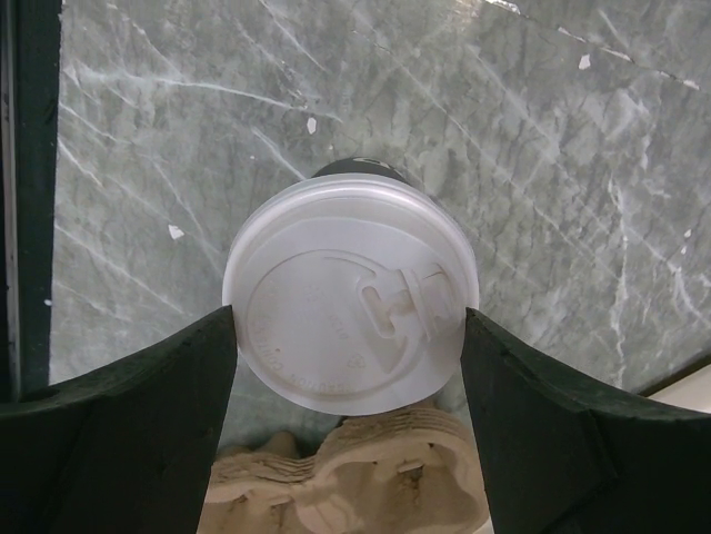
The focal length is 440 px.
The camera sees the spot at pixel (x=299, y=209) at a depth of 0.13m.
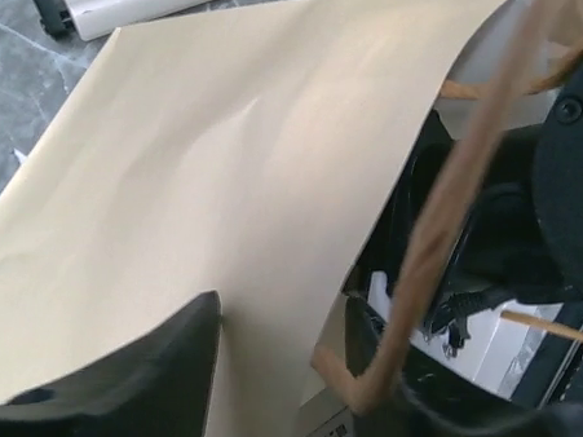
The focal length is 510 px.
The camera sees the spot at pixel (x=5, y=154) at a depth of 0.39m.
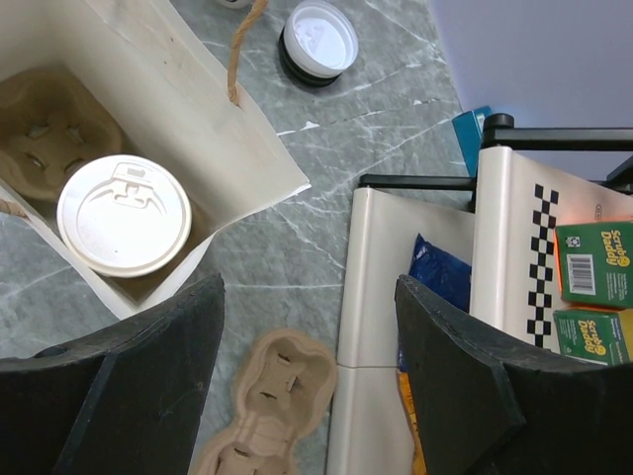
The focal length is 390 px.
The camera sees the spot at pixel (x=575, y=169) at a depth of 0.55m.
